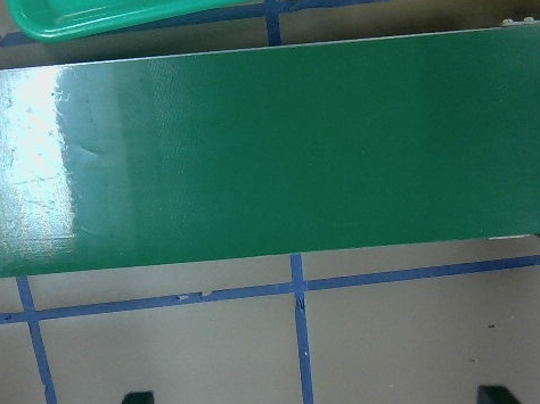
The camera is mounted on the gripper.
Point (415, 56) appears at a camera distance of 36.3 centimeters.
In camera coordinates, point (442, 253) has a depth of 47.2 centimeters.
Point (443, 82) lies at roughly 36.7 centimeters from the camera.
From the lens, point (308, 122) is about 37.3 centimeters away.
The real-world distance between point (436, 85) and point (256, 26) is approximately 15.0 centimeters.
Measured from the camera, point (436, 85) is 36.8 centimeters away.
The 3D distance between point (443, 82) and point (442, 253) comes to 17.0 centimeters.
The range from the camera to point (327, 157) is 37.8 centimeters.
